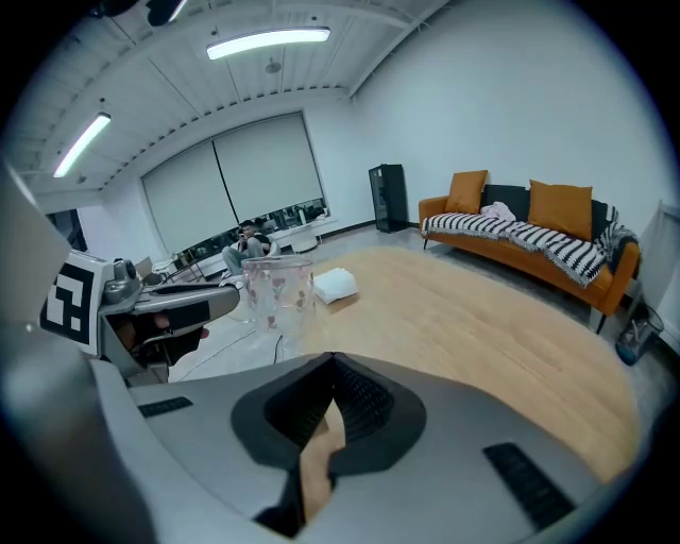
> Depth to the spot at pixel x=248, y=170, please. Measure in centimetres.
243cm.
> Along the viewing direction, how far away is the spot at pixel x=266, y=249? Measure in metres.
2.42m.
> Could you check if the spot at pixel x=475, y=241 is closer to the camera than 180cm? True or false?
True.
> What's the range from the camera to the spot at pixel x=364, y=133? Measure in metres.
2.43m.
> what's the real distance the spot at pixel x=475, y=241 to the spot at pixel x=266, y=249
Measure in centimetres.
259cm.
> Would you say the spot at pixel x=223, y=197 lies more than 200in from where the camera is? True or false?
False.
